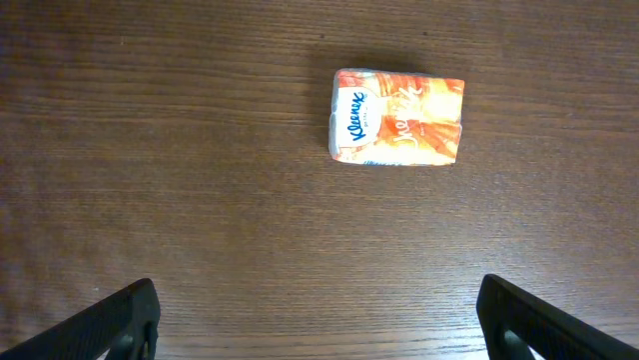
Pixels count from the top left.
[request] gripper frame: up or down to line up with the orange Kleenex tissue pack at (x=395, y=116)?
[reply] It's up.
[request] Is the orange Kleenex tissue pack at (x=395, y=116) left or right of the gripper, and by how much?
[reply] From here, 4.4 centimeters to the right.
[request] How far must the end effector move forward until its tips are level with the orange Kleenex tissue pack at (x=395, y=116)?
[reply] Close to 11.4 centimeters.
